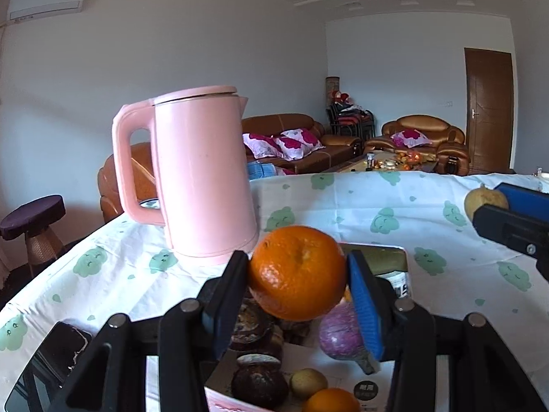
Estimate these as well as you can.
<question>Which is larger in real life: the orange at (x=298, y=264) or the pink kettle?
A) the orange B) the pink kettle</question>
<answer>B</answer>
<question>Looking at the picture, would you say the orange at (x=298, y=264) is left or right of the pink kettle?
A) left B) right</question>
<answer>B</answer>
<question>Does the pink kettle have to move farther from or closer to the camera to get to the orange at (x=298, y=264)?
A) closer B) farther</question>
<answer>A</answer>
